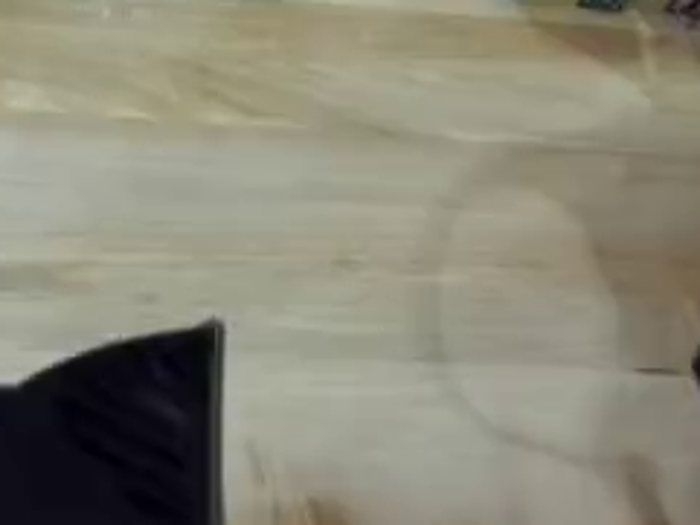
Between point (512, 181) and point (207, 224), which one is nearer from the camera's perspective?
point (207, 224)

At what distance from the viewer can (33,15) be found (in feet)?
1.997

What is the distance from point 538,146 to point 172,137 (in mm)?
220

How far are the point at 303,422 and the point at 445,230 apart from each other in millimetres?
144

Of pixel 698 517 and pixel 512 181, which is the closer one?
pixel 698 517

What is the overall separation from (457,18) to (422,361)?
0.783 feet

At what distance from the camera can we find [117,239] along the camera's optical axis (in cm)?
55.8

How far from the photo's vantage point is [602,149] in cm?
66.3

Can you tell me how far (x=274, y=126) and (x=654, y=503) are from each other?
0.949 feet

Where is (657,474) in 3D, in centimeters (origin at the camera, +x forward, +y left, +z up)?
(57.2, -15.8, -11.0)

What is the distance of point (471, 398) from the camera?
1.859 feet

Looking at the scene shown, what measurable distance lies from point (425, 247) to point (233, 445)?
6.33 inches

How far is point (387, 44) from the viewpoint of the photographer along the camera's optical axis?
0.661 meters

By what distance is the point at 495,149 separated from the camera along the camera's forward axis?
64.4cm

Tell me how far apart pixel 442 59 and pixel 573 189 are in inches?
4.46

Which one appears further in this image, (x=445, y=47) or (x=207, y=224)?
(x=445, y=47)

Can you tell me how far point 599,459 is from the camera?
569mm

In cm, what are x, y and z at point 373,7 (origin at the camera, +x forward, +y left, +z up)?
(67.1, -1.3, 16.1)

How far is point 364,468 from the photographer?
536 millimetres

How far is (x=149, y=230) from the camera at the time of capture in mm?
565

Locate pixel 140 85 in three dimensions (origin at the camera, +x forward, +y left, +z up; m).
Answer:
(0.605, 0.122, 0.103)
